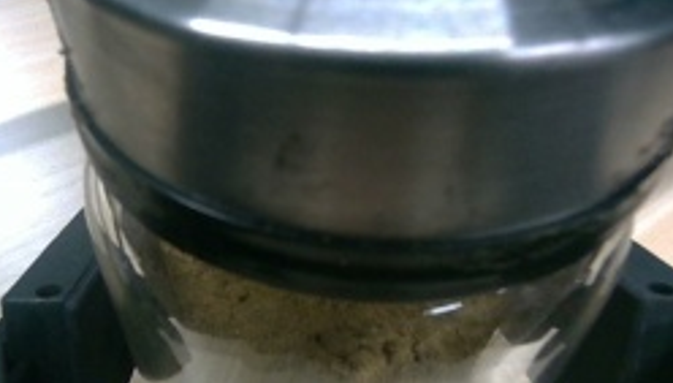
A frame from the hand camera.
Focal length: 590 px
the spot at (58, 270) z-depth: 2.9 inches
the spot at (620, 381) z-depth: 3.1 inches
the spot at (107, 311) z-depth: 3.0 inches
